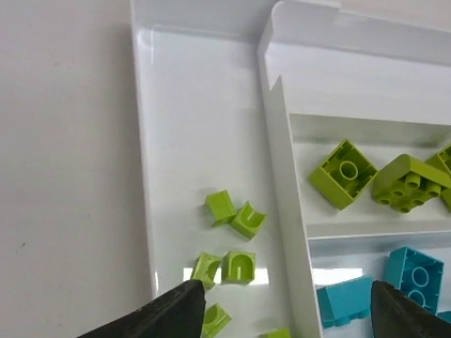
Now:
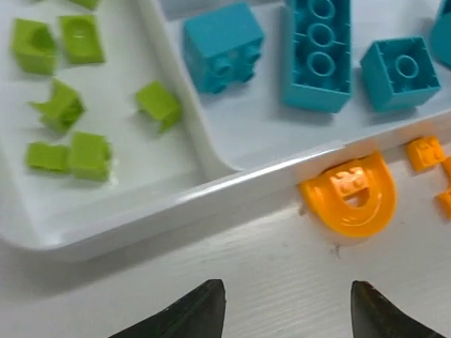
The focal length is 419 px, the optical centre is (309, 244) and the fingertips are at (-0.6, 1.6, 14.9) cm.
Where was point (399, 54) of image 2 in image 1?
out of view
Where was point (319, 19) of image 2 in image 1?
[416, 287]
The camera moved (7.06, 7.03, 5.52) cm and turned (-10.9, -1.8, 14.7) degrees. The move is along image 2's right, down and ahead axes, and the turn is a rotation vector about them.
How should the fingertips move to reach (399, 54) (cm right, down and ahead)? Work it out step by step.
Same point in image 1: out of view, so can't triangulate
Depth by eye: about 22.6 cm
Right of the camera = (x - centre x) * depth / focal length = (399 - 309) * 22.6 / 419 = 4.9 cm
Down from the camera = (y - centre y) * depth / focal length = (54 - 244) * 22.6 / 419 = -10.2 cm
From the fingertips = (right, down, depth) - fingertips = (4.9, -10.2, 22.6) - (-0.6, 1.6, 14.9) = (5.5, -11.8, 7.7) cm
Would closing now pinch that exact spot? no
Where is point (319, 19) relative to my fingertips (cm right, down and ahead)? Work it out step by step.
Same point in image 1: (416, 287)
Lens distortion: small
With the camera's turn undone = (416, 287) rotated by (10.9, 1.8, -14.7) degrees = (428, 177)
Disparity in y = 177 - 19 = 158 px
Pixels from centre = 177 - 244 = -67 px
Depth = (focal length * move down - pixels from centre * move ahead) / disparity = (419 * 7.03 - (-67) * 5.52) / 158 = (2945.57 - (-369.84)) / 158 = 3315.41 / 158 = 21.0 cm
Right of the camera = (x - centre x) * depth / focal length = (319 - 309) * 21.0 / 419 = 0.5 cm
Down from the camera = (y - centre y) * depth / focal length = (19 - 244) * 21.0 / 419 = -11.3 cm
From the fingertips = (right, down, depth) - fingertips = (0.5, -11.3, 21.0) - (-0.6, 1.6, 14.9) = (1.1, -12.9, 6.1) cm
Would closing now pinch that exact spot? no
